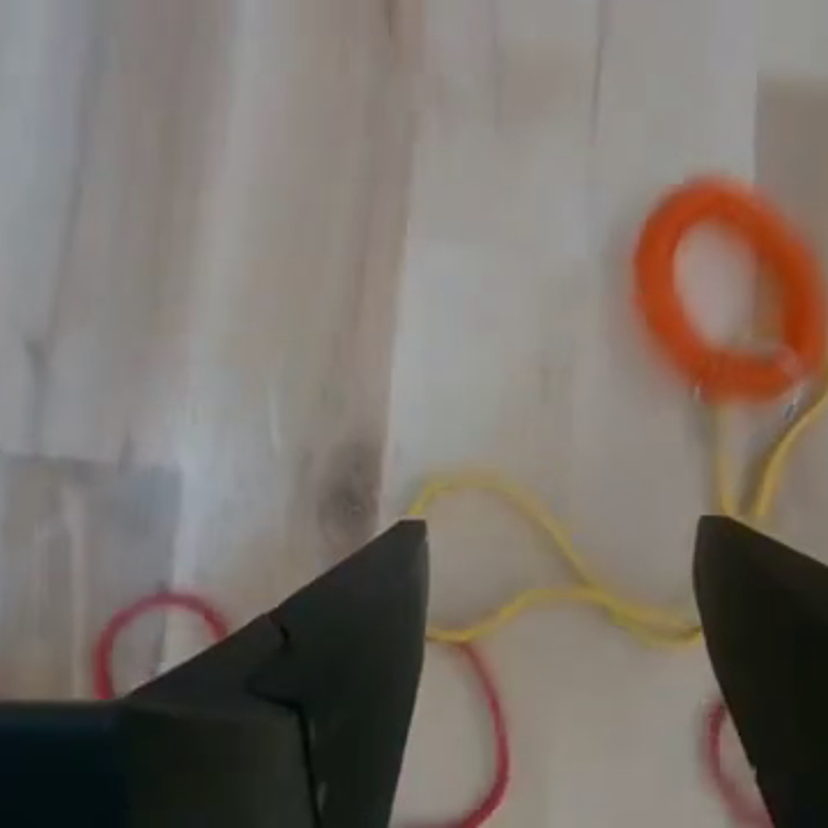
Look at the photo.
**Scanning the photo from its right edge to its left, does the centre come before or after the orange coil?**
After

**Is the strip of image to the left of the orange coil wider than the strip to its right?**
Yes

